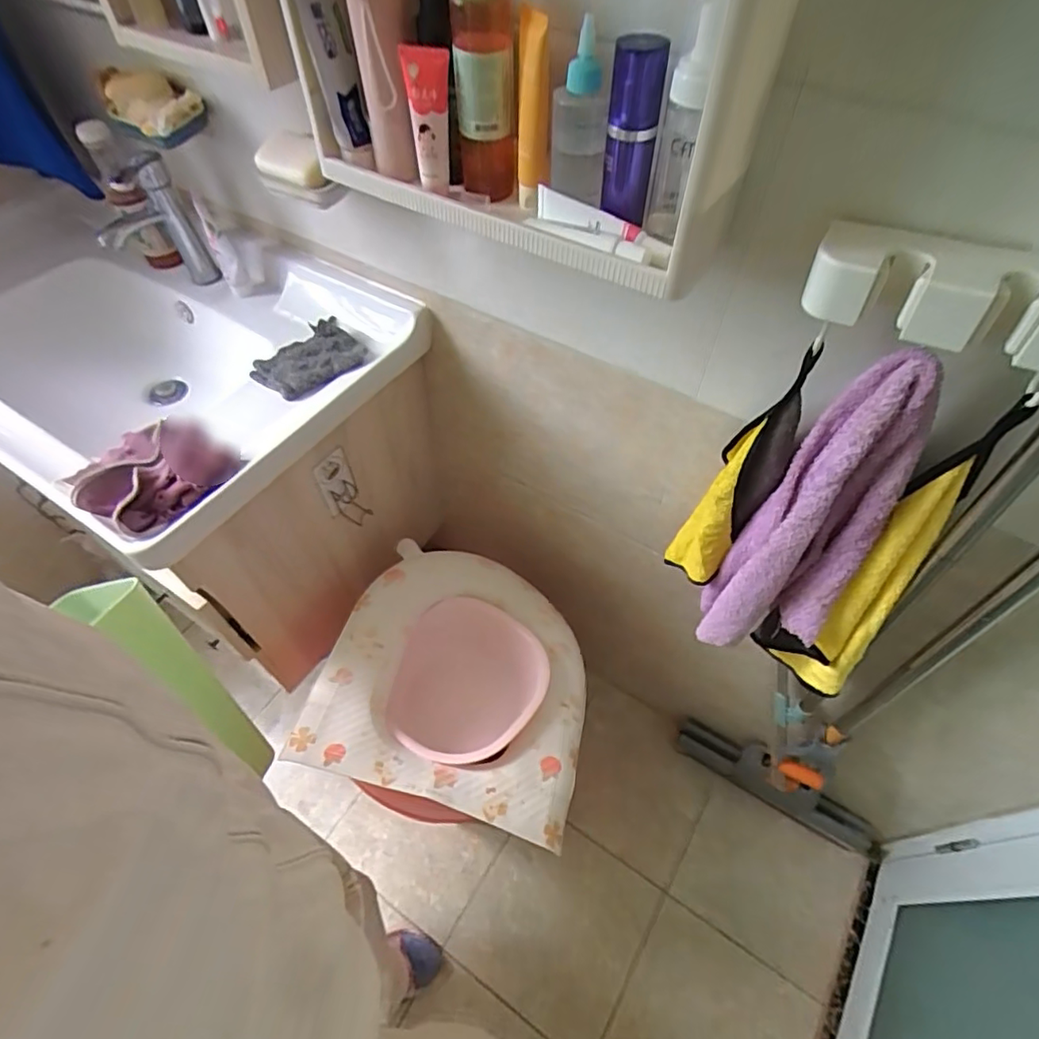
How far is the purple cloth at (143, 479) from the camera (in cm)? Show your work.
Edge pixels: (94, 517), (209, 433)
Physical span: about 16.4 cm
Span in pixels = sqrt((209 - 94)^2 + (517 - 433)^2) = 142 px
Focal length: about 580 px
Depth = focal length * physical span / span in pixels = 580 * 16.4 / 142 = 67.0 cm
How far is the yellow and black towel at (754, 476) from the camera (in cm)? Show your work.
Edge pixels: (823, 340), (666, 564)
Physical span: about 29.5 cm
Span in pixels = sqrt((823 - 666)^2 + (564 - 340)^2) = 274 px
Depth = focal length * physical span / span in pixels = 580 * 29.5 / 274 = 62.4 cm
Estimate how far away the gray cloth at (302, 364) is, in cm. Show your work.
Edge pixels: (268, 389), (353, 335)
Physical span: about 14.0 cm
Span in pixels = sqrt((353 - 268)^2 + (389 - 335)^2) = 101 px
Depth = focal length * physical span / span in pixels = 580 * 14.0 / 101 = 80.4 cm
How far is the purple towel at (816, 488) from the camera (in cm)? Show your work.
Edge pixels: (913, 347), (732, 645)
Physical span: about 35.1 cm
Span in pixels = sqrt((913 - 732)^2 + (645 - 347)^2) = 349 px
Depth = focal length * physical span / span in pixels = 580 * 35.1 / 349 = 58.3 cm
